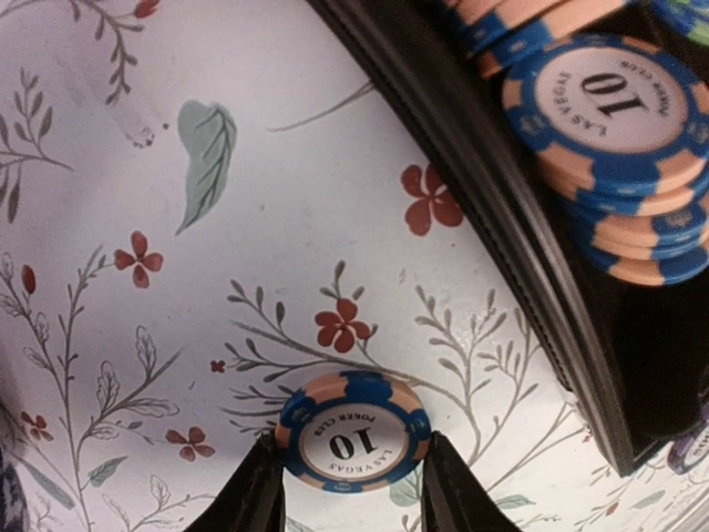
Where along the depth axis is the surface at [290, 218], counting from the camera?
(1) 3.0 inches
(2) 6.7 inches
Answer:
(1)
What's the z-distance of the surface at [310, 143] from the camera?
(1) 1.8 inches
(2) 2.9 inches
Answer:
(2)
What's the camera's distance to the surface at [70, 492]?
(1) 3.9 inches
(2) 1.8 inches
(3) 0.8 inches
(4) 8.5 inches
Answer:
(1)
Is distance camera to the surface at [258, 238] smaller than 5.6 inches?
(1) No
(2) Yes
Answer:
(2)
